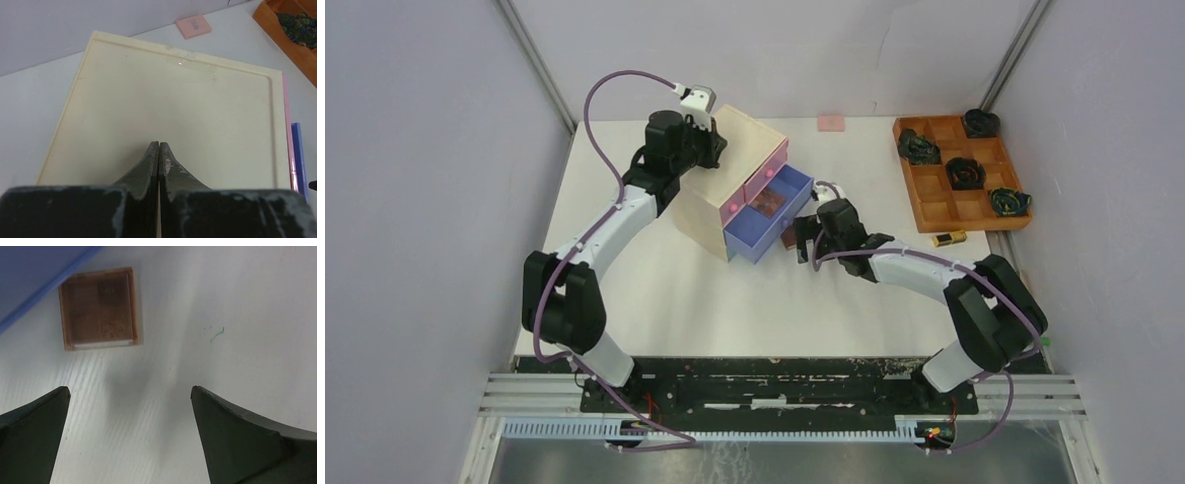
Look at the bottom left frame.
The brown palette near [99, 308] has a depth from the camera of 8 in.
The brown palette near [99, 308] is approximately 3 in in width.
